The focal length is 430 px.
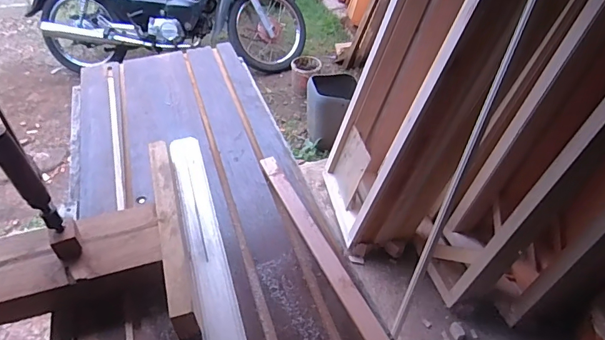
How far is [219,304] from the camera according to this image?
59.8cm

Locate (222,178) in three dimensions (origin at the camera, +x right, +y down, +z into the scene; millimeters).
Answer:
(-149, 16, 808)

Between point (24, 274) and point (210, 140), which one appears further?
point (210, 140)

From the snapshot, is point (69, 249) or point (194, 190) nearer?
point (69, 249)

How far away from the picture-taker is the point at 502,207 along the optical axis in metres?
1.479

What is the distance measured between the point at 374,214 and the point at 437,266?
287mm

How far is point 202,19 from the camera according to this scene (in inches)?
107.13

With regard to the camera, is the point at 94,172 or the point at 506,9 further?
the point at 506,9

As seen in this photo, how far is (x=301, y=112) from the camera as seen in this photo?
2508 millimetres

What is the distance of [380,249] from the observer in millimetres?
1649

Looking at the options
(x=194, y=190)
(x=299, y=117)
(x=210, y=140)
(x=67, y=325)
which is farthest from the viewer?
(x=299, y=117)

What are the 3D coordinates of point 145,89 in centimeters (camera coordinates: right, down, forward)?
(-37.2, -19.1, 102.7)

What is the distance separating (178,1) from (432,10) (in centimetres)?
182.4

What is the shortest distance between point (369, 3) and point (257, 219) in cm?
228.8

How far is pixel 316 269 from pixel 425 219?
39.09 inches

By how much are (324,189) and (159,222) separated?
1273mm

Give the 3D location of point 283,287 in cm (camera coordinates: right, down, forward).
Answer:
(-2.8, 17.2, 62.9)

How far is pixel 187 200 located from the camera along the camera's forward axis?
2.453ft

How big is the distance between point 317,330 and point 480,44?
2.866ft

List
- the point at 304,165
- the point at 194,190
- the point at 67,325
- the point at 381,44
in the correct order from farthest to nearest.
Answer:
the point at 304,165, the point at 381,44, the point at 194,190, the point at 67,325

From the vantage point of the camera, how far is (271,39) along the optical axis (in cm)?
274.0

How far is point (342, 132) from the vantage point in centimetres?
176.3

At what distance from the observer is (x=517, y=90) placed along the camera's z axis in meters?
1.325
